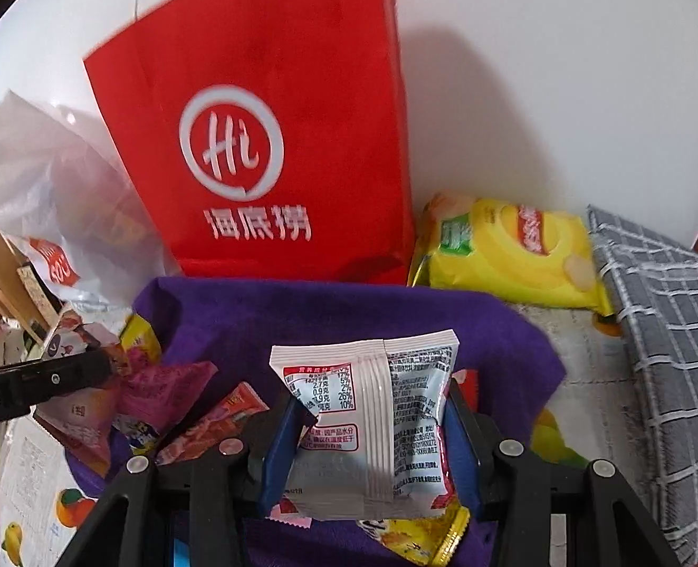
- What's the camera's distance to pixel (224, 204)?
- 22.9 cm
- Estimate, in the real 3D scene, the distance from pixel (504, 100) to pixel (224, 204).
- 26.3 cm
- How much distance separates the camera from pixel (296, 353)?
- 10.8 cm
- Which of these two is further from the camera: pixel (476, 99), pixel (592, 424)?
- Pixel (476, 99)
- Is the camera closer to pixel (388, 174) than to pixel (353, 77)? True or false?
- False
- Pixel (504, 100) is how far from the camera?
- 24.4 cm
